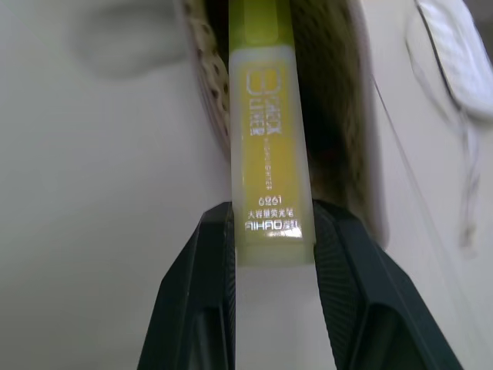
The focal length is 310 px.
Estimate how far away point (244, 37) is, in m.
0.108
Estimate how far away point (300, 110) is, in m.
0.101
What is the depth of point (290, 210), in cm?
8.9
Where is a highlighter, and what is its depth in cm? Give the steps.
Pixel: (266, 147)
Endpoints: (231, 134), (303, 129)
Span in pixels = sqrt((303 - 231)^2 + (134 - 129)^2) = 72 px
Physical span: about 2.3 cm
Depth = focal length * physical span / span in pixels = 310 * 2.3 / 72 = 9.9 cm
